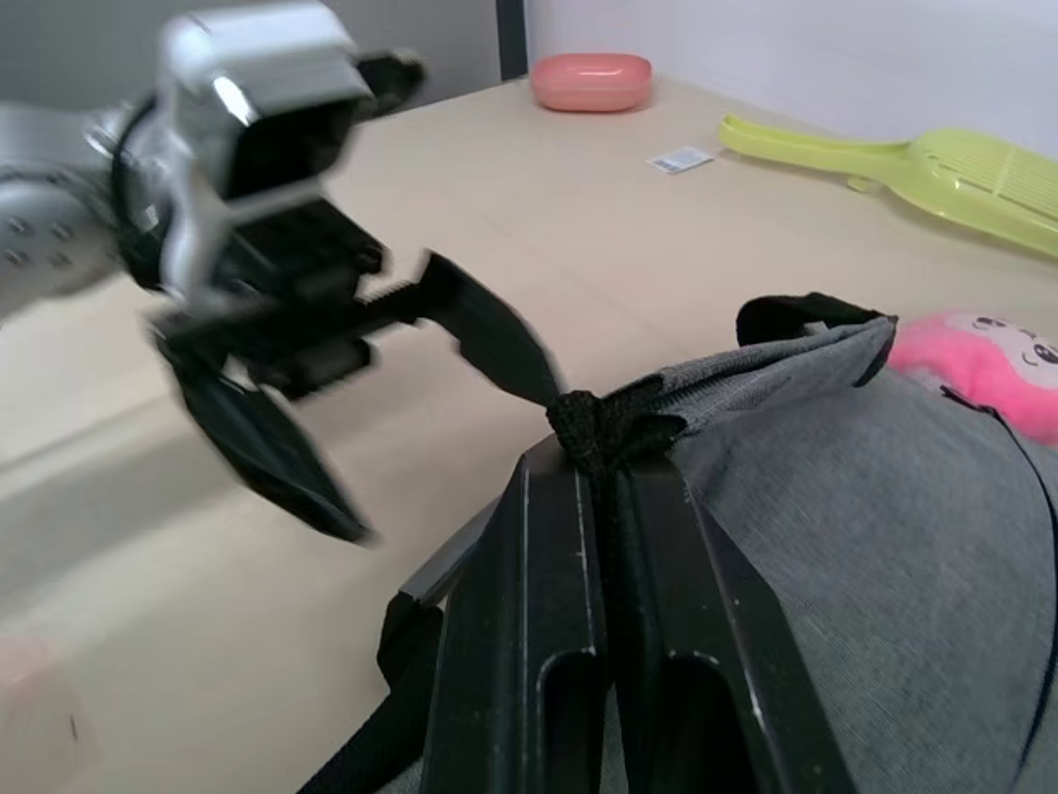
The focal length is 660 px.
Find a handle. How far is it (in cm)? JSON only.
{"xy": [872, 161], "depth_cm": 54.2}
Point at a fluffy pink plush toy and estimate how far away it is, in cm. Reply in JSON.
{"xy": [989, 359], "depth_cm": 31.9}
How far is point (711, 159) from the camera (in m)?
0.602
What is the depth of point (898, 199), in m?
0.535
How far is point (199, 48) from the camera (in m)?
0.148
